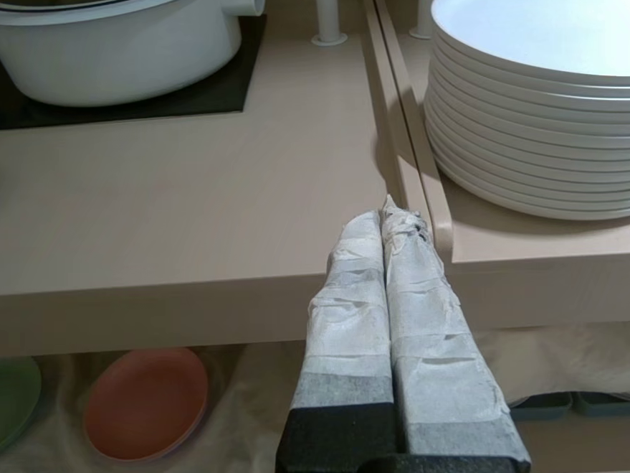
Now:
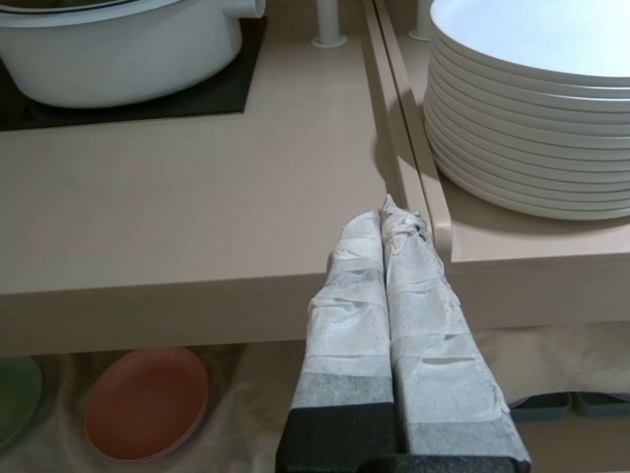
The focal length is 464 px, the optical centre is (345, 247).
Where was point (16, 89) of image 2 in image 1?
[14, 87]
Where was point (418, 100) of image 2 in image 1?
[419, 99]
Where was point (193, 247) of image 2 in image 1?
[192, 248]
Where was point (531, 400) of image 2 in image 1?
[531, 399]
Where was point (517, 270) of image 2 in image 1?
[518, 271]
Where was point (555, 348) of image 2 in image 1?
[556, 348]
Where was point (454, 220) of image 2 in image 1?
[455, 220]
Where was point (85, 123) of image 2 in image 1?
[84, 121]
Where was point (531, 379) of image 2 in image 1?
[531, 379]
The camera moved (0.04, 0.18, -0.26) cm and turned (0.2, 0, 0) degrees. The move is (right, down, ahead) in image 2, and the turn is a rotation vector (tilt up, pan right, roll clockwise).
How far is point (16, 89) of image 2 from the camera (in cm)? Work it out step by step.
In image 1: (14, 87)
Lens distortion: small
Corrected for the turn = (14, 87) rotated by (-0.2, 0, 0) degrees = (14, 89)
Disparity in x = 14 - 16 = -2 px, too small to triangulate
Estimated depth ≈ 60.3 cm
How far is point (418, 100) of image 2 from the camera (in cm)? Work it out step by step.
In image 1: (419, 99)
Lens distortion: small
Corrected for the turn = (419, 99) rotated by (-0.2, 0, 0) degrees = (419, 101)
Disparity in x = 419 - 418 = 1 px, too small to triangulate
Estimated depth ≈ 50.4 cm
